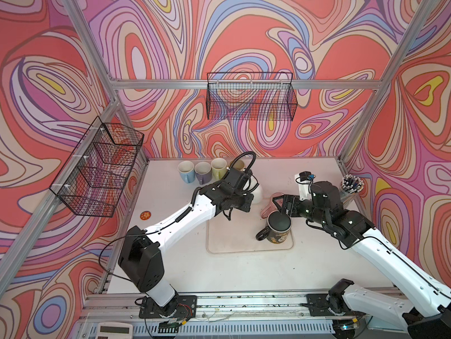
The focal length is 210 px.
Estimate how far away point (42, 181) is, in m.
0.593
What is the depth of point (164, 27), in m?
0.776
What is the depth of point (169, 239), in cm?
46.5
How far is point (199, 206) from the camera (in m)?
0.532
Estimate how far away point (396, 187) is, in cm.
84.7
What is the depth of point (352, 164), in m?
1.186
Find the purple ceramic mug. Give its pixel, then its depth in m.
(203, 173), 1.060 m
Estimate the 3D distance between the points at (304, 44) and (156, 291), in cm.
100.8
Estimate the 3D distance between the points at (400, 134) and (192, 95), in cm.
90.0
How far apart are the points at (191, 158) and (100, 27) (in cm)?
68.5
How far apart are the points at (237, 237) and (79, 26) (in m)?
0.990
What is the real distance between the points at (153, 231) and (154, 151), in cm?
87.1
